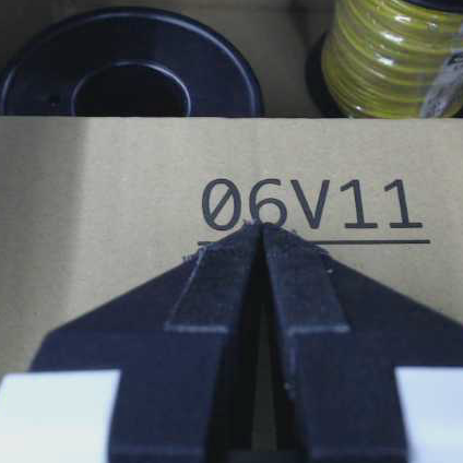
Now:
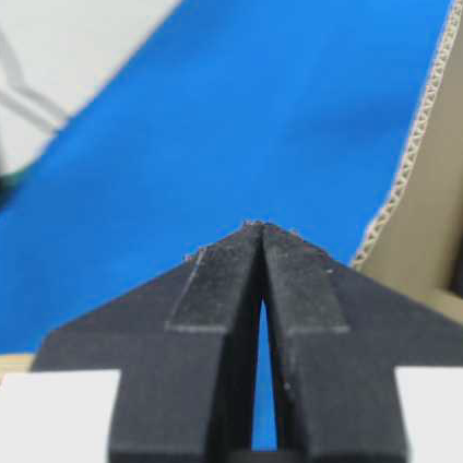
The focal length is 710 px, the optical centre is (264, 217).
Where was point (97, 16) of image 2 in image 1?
out of view
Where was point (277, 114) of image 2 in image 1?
out of view
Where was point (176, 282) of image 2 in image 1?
on the gripper
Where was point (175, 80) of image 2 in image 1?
out of view
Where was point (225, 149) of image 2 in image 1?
out of view
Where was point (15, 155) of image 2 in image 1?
out of view
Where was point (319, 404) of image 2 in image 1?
on the gripper
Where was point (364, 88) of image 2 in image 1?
out of view
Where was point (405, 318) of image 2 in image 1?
on the gripper
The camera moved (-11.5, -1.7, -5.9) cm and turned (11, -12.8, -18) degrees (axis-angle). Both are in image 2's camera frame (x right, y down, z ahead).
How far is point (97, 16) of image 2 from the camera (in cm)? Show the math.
Same point in image 1: out of view, so can't triangulate
Depth by eye ≈ 49.6 cm
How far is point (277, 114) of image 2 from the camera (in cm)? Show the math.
Same point in image 1: out of view, so can't triangulate
Depth by eye ≈ 41.4 cm
